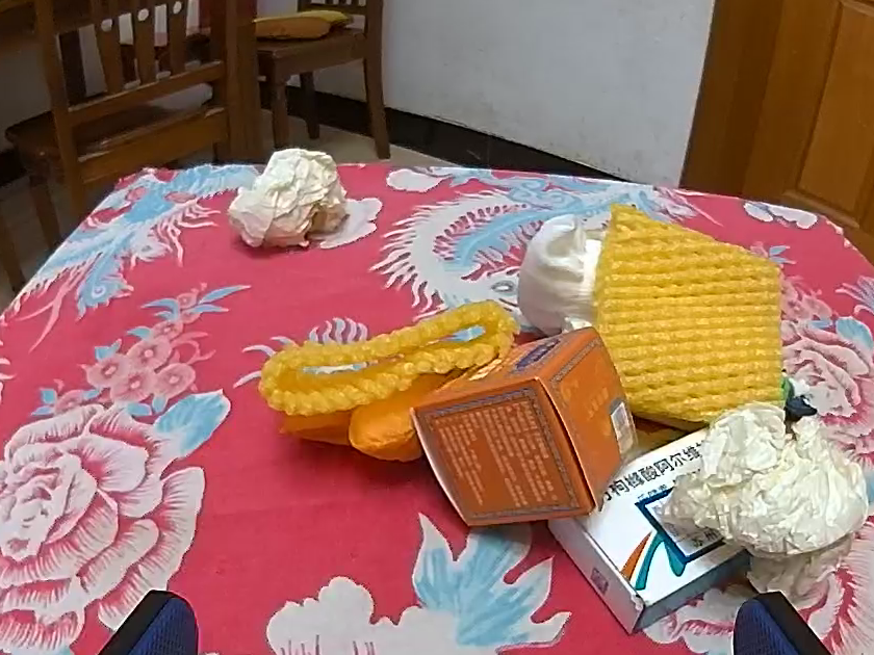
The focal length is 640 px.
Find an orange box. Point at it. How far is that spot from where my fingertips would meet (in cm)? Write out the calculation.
Where the fingertips would meet: pixel (470, 579), depth: about 13.1 cm
Orange box: pixel (529, 439), depth: about 17.9 cm
Forward = object depth - fingertip depth = 17.9 - 13.1 = 4.8 cm
Right of the fingertips: about 1.6 cm
Down from the fingertips: about -2.7 cm
Total distance = sqrt(forward^2 + right^2 + down^2) = sqrt(4.8^2 + 1.6^2 + (-2.7)^2) = 5.7 cm
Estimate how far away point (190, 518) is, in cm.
21.0
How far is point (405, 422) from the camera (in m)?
0.203
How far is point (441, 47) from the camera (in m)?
1.652
